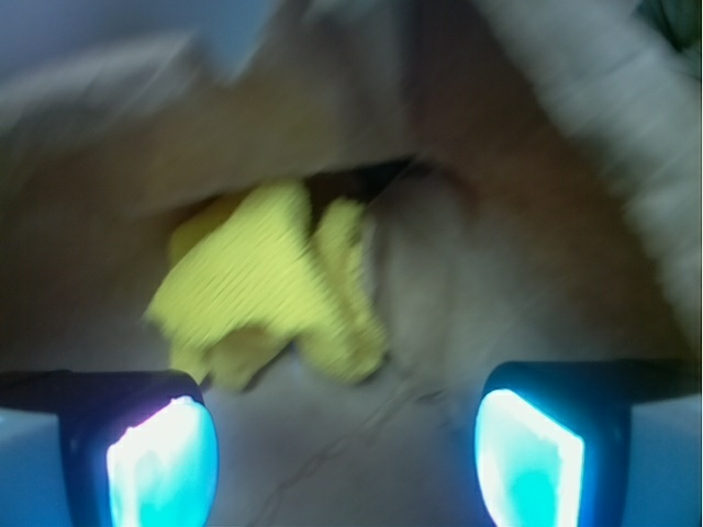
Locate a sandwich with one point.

No sandwich in view.

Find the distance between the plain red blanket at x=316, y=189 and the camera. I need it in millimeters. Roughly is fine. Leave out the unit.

Not in the image.

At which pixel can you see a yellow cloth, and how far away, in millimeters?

x=269, y=286, 94 mm

